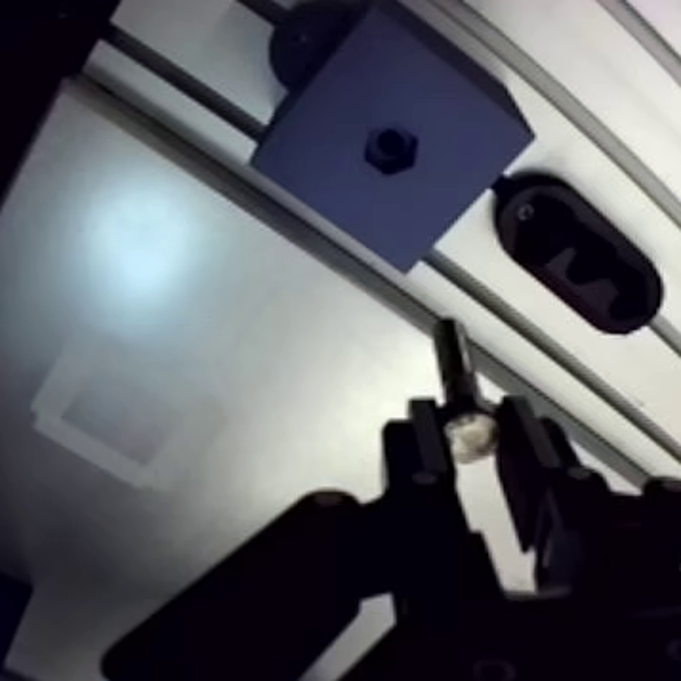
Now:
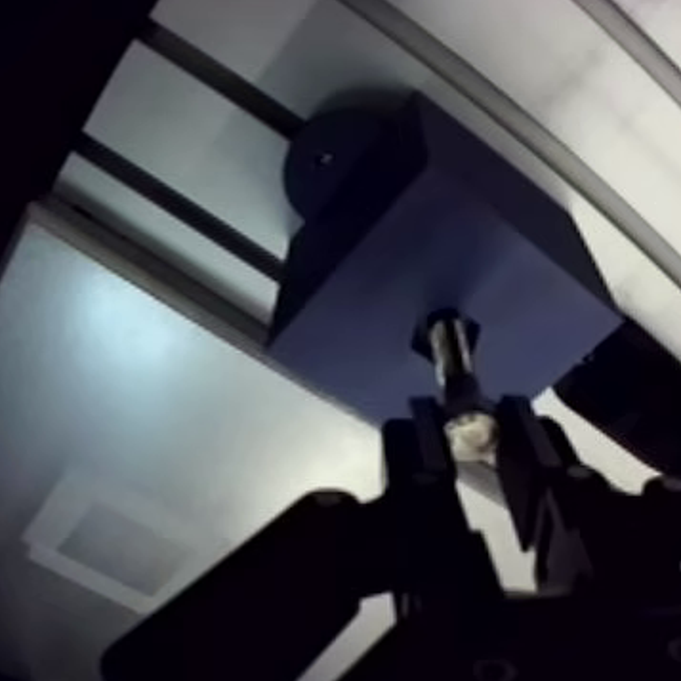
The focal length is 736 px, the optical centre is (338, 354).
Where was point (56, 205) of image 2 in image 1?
[84, 83]
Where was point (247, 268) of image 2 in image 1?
[236, 133]
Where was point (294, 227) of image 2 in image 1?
[279, 97]
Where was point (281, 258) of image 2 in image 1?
[265, 123]
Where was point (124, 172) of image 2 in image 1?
[142, 56]
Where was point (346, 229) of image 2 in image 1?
[313, 71]
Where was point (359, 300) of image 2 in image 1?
[321, 116]
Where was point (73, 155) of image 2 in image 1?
[100, 42]
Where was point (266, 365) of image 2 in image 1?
[253, 218]
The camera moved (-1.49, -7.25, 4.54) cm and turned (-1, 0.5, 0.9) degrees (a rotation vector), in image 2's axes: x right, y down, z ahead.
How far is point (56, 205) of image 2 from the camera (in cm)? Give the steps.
Match in image 1: (84, 83)
Lens distortion: too large to triangulate
Estimated depth ≈ 26.0 cm
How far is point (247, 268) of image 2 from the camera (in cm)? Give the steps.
Match in image 1: (236, 133)
Lens distortion: too large to triangulate
Estimated depth ≈ 27.7 cm
